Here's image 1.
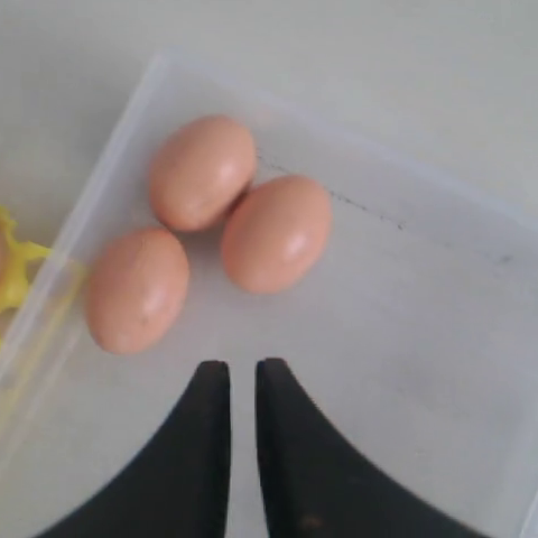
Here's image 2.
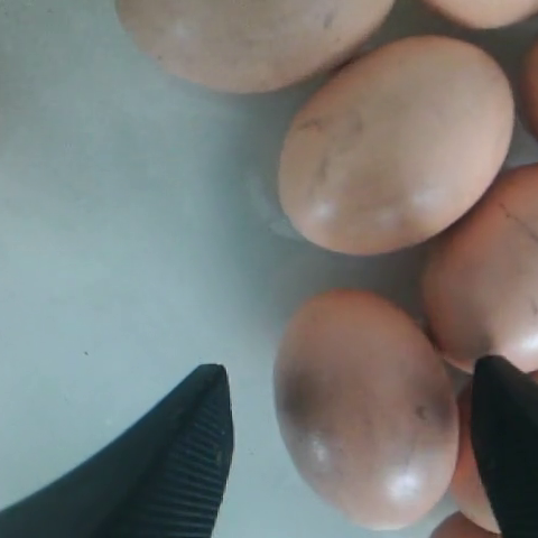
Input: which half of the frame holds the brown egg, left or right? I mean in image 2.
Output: right
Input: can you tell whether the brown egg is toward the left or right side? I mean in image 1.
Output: left
